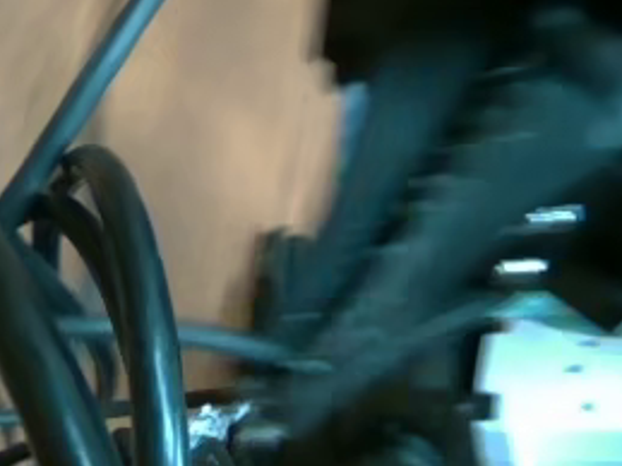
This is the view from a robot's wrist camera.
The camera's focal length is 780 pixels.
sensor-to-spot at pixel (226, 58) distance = 601 millimetres
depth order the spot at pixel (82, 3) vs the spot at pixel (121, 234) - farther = The spot at pixel (82, 3)
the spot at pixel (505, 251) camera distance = 169 millimetres
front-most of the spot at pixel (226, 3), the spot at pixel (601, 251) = The spot at pixel (601, 251)
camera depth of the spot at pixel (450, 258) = 145 millimetres
